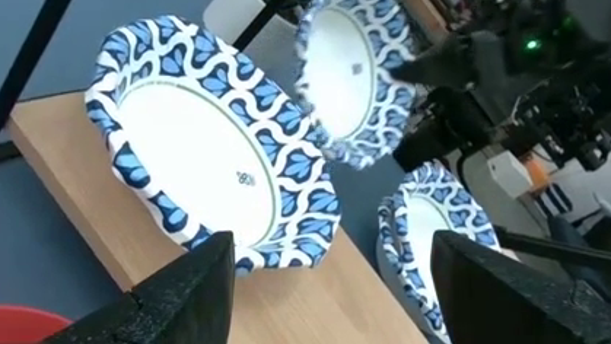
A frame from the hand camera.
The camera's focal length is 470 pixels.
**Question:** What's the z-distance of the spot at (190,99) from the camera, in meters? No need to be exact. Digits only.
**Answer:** 0.33

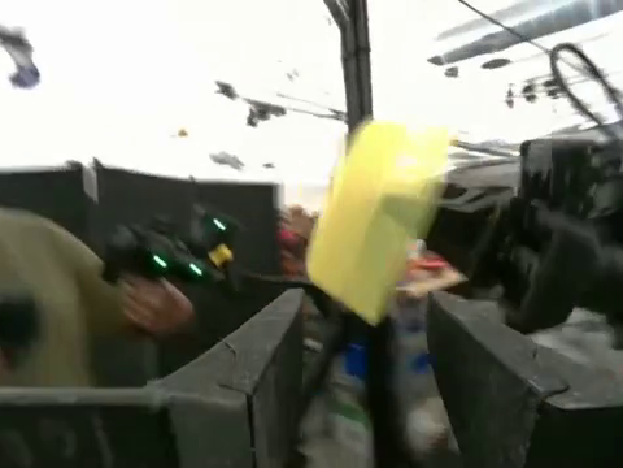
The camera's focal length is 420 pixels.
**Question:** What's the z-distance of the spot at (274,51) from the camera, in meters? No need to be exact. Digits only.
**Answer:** 3.55

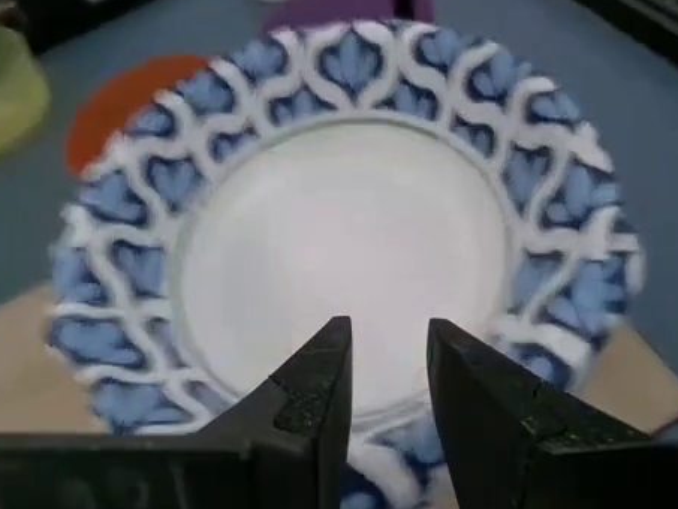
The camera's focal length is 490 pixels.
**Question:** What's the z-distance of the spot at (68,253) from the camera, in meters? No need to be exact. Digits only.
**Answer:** 0.18

